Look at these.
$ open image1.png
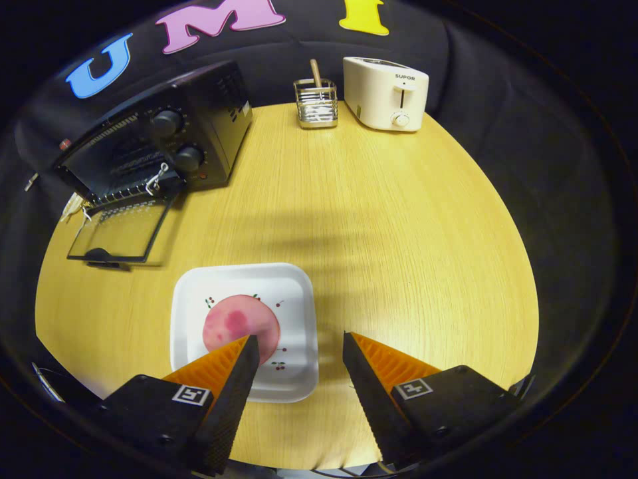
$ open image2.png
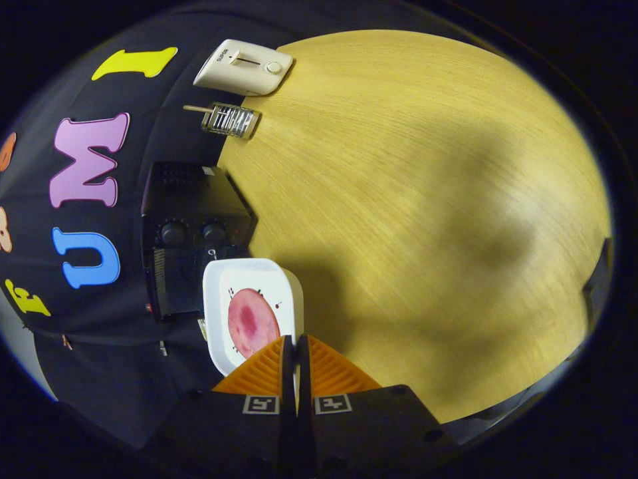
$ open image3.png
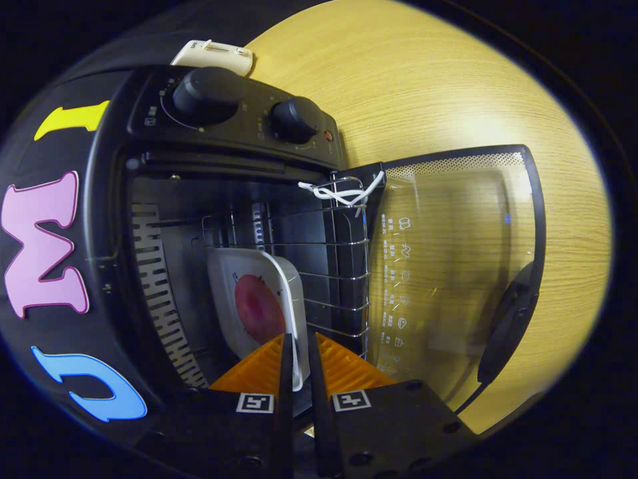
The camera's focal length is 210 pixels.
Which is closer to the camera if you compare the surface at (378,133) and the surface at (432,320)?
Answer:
The surface at (432,320).
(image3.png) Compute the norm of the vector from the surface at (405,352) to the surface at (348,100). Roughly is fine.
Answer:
30 cm.
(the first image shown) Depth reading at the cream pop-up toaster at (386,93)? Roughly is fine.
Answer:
27 cm.
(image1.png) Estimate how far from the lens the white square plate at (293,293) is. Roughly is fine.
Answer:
21 cm.
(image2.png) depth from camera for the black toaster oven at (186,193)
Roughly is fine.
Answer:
30 cm.
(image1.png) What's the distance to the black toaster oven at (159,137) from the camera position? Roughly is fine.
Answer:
17 cm.
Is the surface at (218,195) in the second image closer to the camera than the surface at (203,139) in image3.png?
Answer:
No.
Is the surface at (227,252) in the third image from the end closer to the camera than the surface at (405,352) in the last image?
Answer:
No.
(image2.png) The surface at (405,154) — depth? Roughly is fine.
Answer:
18 cm.
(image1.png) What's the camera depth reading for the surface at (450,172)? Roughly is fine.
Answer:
29 cm.
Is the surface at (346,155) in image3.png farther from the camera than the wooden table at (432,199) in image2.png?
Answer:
Yes.
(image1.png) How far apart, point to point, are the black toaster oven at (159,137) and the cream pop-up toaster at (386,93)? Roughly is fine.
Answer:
35 cm.
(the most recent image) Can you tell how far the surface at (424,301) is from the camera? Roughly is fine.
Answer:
16 cm.
